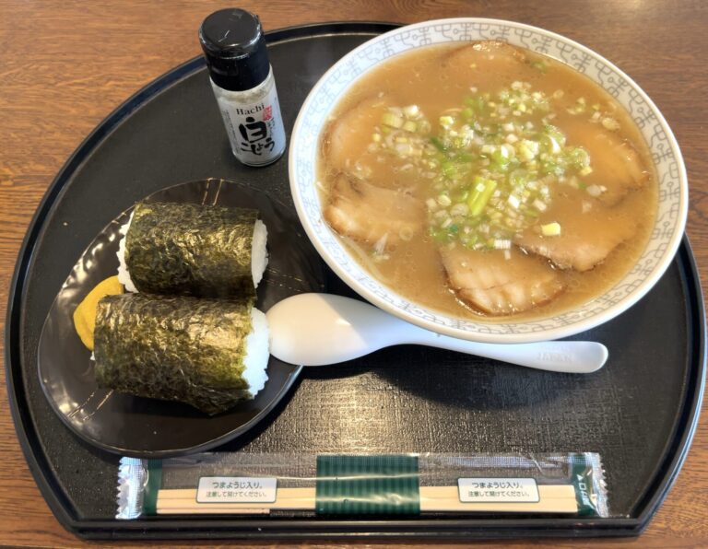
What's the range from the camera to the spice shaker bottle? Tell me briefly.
About 33.5 cm from the camera.

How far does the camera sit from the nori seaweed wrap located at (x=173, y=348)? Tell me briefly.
It's about 31.6 cm away.

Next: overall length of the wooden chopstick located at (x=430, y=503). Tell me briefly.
Around 19.4 cm, longest side.

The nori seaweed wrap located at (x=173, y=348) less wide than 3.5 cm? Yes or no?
No.

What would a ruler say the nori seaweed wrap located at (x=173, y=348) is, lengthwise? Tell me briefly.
8.5 cm, roughly.

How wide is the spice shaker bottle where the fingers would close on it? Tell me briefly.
3.2 cm

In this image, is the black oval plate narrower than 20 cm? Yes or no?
Yes.

